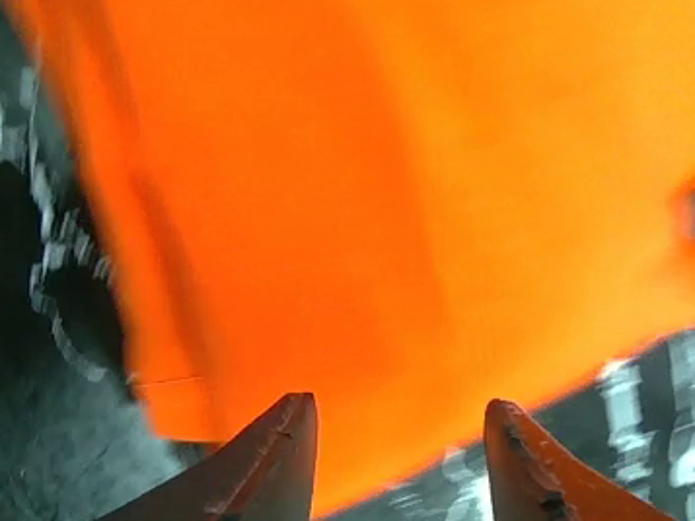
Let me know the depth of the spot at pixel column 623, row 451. 27.0 cm
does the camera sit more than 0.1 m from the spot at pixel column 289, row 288 yes
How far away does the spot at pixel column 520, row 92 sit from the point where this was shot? 20.8 cm
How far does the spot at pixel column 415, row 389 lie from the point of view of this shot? 21.1 cm
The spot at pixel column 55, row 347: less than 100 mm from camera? no
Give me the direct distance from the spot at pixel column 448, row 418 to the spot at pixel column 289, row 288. 6.7 cm
